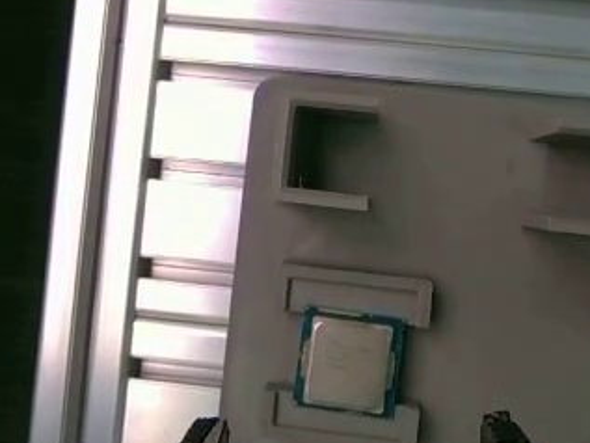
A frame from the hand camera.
Query: The cpu at (348, 360) — depth? A rough figure will do.
Result: About 0.27 metres.
Query: Estimate depth: the purple-grey tray at (518, 313). A rough figure will do.
Result: About 0.28 metres.
Query: how far away is the cpu at (348, 360) from the purple-grey tray at (518, 313)
A rough figure will do.
Result: About 0.07 metres.
Query: What's the camera depth reading for the spot at pixel (127, 43)? A rough figure will do.
Result: About 0.29 metres.
Query: Estimate how far the spot at pixel (322, 107) lies from the spot at pixel (248, 296) in the physical scene. A rough figure will do.
Result: About 0.08 metres.
Query: What's the z-distance of the spot at pixel (322, 107) from the camera? A rough figure will do.
Result: About 0.25 metres.
Query: Find the distance between the spot at pixel (127, 43) and the spot at pixel (149, 40). A rough figure will do.
Result: About 0.01 metres.
Query: distance camera the spot at pixel (311, 429)
A rough figure will do.
Result: About 0.28 metres.
